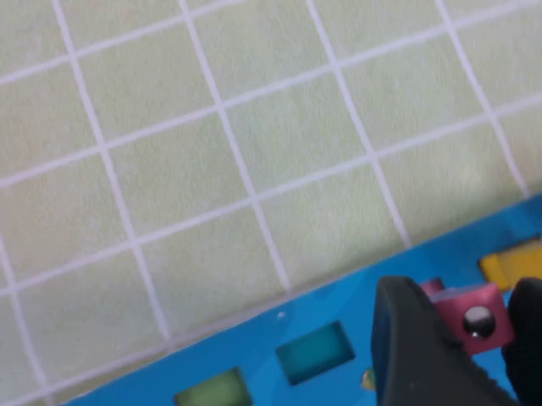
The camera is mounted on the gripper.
| camera depth of the spot at pixel [334, 275] | 19.4 cm |
| the spot at pixel [68, 303] depth from viewpoint | 19.8 cm |
| dist the spot at pixel [68, 303] to the spot at pixel [257, 381] | 7.8 cm |
| the spot at pixel [329, 110] z-depth | 20.6 cm |
| the spot at pixel [402, 221] camera distance | 19.6 cm |
| camera-to-spot at pixel [37, 161] distance | 20.8 cm |
| the spot at pixel [257, 381] distance from viewpoint | 18.6 cm |
